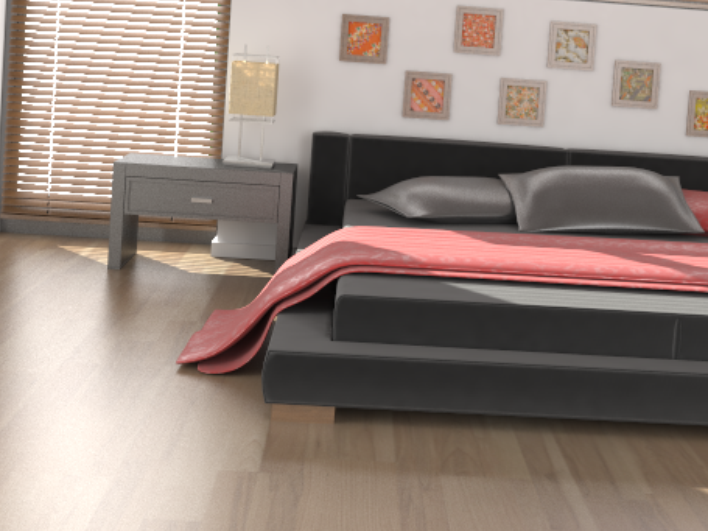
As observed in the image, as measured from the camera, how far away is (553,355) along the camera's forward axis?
3661 millimetres

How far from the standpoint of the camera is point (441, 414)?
12.3 feet

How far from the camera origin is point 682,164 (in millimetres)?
5729

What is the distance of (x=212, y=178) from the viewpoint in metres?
5.49

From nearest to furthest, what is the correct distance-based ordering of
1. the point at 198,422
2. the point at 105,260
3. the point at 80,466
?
1. the point at 80,466
2. the point at 198,422
3. the point at 105,260

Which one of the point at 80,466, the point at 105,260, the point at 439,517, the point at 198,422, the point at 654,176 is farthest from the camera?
the point at 105,260

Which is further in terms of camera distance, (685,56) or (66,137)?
(66,137)

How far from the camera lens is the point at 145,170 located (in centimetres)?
549

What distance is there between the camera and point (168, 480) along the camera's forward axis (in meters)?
3.12

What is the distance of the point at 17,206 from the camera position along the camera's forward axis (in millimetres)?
6275

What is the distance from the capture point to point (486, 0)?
5803 mm

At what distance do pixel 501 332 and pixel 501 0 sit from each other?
2.49 m

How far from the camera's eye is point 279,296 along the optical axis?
4.03m

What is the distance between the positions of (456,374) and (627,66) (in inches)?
107

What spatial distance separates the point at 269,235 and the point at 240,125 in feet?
1.79

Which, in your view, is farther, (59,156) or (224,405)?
(59,156)

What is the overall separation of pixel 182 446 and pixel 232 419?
258 mm

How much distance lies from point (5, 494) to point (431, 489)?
90 centimetres

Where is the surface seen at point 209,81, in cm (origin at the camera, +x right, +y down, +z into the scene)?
(-64, -81, 614)

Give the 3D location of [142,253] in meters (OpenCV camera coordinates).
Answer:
(-0.89, -0.06, 5.96)

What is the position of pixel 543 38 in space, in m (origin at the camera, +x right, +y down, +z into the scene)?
(0.81, -0.97, 5.83)

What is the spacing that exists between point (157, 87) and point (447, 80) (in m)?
1.32
